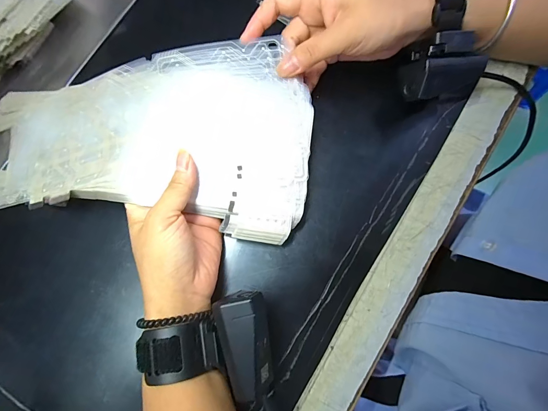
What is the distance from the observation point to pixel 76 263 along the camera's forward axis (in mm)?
264

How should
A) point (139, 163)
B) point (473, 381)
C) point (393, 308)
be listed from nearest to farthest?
point (473, 381) → point (139, 163) → point (393, 308)

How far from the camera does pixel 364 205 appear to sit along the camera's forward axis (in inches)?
11.03

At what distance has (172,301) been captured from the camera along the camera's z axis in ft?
0.678

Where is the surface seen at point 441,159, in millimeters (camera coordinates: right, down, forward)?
(156, -43, 294)

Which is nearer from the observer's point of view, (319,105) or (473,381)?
(473,381)

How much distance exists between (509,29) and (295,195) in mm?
237

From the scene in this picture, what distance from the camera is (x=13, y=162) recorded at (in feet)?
0.854

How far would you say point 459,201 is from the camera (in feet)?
0.928

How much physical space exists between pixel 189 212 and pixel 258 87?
121 mm

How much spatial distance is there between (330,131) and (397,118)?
6.6cm

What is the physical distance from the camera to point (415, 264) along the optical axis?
271 millimetres

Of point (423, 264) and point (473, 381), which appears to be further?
point (423, 264)

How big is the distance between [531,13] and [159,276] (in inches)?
14.35

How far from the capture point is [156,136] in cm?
24.0

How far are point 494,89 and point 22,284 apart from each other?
0.480 meters

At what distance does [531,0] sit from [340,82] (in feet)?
0.512

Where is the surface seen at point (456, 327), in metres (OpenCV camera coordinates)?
(0.128, 0.086, 0.217)

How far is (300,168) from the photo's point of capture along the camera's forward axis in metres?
0.255

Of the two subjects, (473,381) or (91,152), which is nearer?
(473,381)

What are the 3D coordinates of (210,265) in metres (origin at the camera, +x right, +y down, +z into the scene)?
(-0.050, 0.048, 0.235)

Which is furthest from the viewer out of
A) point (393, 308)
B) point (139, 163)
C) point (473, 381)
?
point (393, 308)

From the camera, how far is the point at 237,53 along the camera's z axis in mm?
258
